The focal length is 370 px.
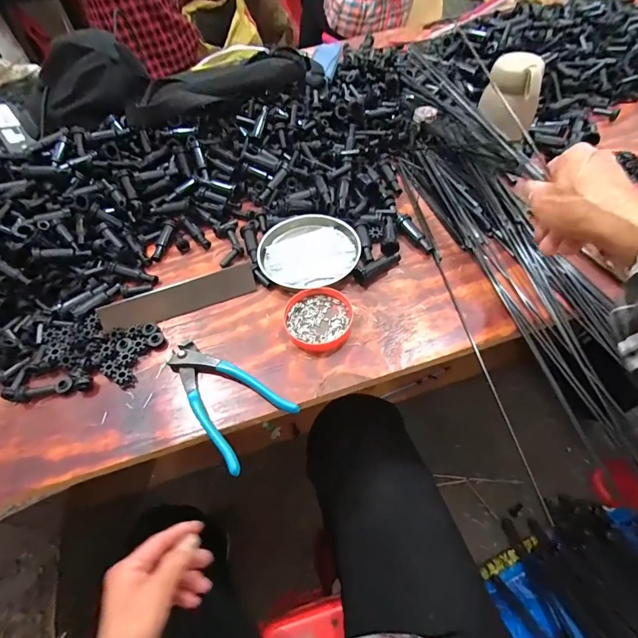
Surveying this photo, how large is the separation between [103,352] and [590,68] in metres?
0.924

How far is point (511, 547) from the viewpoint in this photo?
0.930 meters

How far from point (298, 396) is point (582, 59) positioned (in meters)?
0.808

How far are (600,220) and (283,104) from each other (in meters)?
0.542

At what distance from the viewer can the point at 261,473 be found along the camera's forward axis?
3.820 feet

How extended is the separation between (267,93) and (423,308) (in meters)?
0.506

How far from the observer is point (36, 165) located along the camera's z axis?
1.848 feet

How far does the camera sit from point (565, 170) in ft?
1.025

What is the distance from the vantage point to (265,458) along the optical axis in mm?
1172

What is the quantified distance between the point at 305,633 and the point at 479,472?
2.413 feet

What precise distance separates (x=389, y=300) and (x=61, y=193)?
0.510 meters

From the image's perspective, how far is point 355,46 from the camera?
93.7 centimetres

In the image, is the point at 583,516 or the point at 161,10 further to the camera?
the point at 161,10

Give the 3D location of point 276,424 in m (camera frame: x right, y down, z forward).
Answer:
(-0.133, 0.327, 1.160)

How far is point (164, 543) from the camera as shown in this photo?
0.390 metres

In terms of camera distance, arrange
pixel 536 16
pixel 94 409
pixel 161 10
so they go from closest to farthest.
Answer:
1. pixel 94 409
2. pixel 536 16
3. pixel 161 10

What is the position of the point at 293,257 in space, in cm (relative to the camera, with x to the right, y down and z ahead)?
(-3.4, -8.5, 51.5)

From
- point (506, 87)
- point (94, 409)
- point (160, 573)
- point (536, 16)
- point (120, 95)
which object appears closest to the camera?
point (160, 573)

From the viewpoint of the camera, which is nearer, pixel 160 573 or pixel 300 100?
pixel 160 573

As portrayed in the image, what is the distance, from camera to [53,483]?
1.211ft

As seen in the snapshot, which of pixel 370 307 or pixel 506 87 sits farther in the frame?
pixel 506 87

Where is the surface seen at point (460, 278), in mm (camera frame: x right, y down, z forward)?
(179, -52, 473)

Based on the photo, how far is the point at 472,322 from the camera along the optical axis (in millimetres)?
433
